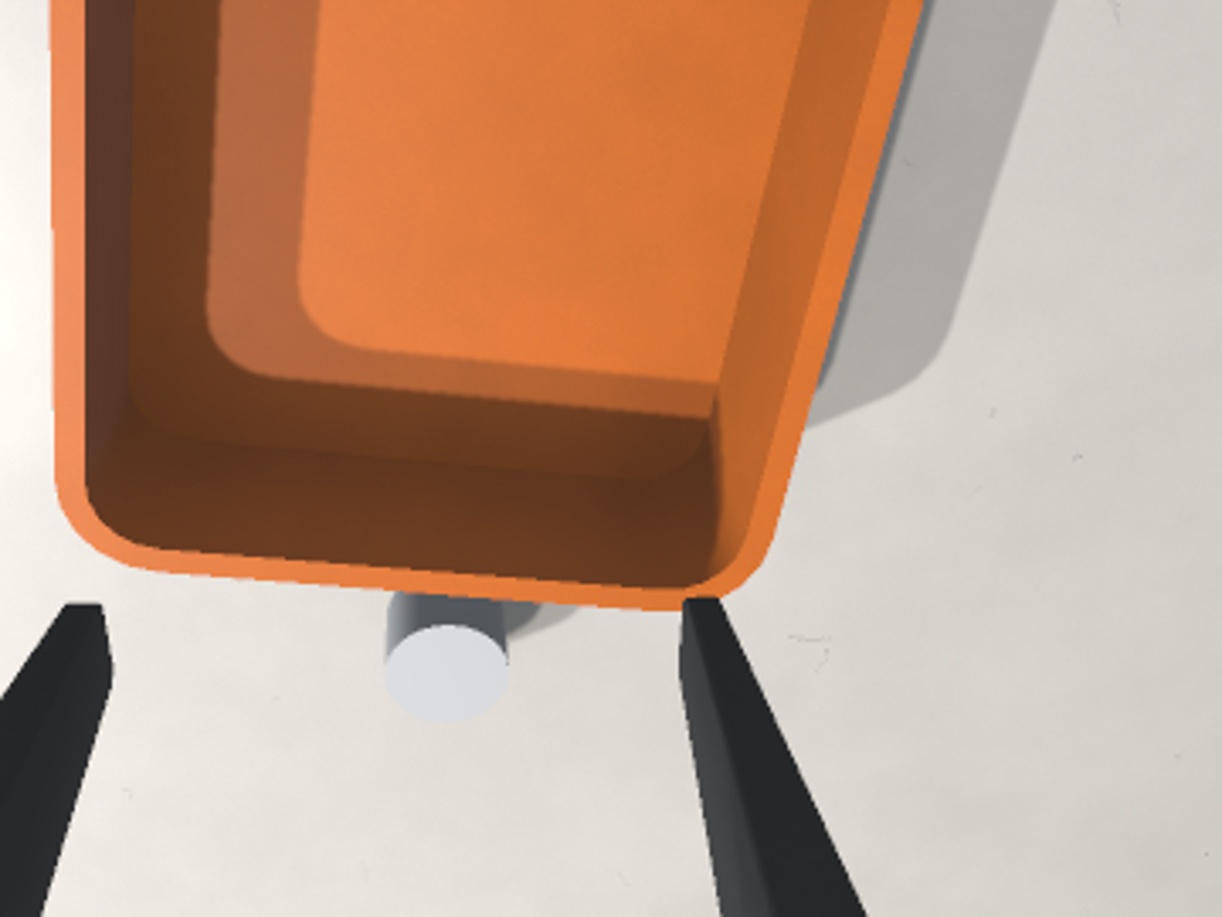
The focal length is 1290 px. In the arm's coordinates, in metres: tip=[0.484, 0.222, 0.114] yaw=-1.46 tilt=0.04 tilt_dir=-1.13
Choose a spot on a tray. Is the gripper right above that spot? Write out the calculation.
Tray: pixel (453, 154)
Where the gripper would land: (408, 166)
Error right in the picture ≈ 0.010 m
Error up in the picture ≈ 0.003 m
Picture right, in the arm's axes = (cos(yaw), sin(yaw)) = (cos(-1.46), sin(-1.46)) = (0.111, -0.994)
Picture up, in the arm's axes = (-sin(yaw), cos(yaw)) = (0.994, 0.111)
Move = error right × picture right + error up × picture up = 0.010 × (0.111, -0.994) + 0.003 × (0.994, 0.111) = (0.004, -0.010) m
Target = tip + move = (0.484, 0.222) + (0.004, -0.010) = (0.488, 0.212) m
Distance to move = √(0.004² + (-0.010)²) = 0.011 m
Lined up (within 0.02 m)? 0.011 < 0.02, so yes
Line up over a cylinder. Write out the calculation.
Cylinder: pixel (446, 653)
Where the gripper would land: (408, 166)
Error right in the picture ≈ 0.006 m
Error up in the picture ≈ -0.120 m
Picture right, in the arm's axes = (cos(yaw), sin(yaw)) = (cos(-1.46), sin(-1.46)) = (0.111, -0.994)
Picture up, in the arm's axes = (-sin(yaw), cos(yaw)) = (0.994, 0.111)
Move = error right × picture right + error up × picture up = 0.006 × (0.111, -0.994) + (-0.120) × (0.994, 0.111) = (-0.119, -0.019) m
Target = tip + move = (0.484, 0.222) + (-0.119, -0.019) = (0.365, 0.203) m
Distance to move = √((-0.119)² + (-0.019)²) = 0.121 m
Lined up already (within 0.02 m)? 0.121 ≥ 0.02, so no
